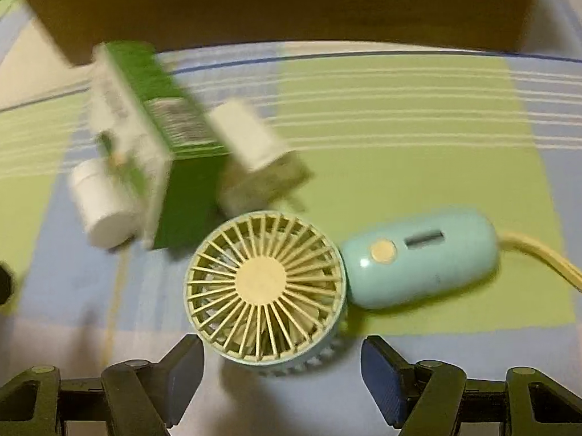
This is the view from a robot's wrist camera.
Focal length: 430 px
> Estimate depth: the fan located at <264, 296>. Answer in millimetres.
136 mm
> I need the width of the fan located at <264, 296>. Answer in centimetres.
5.3 cm
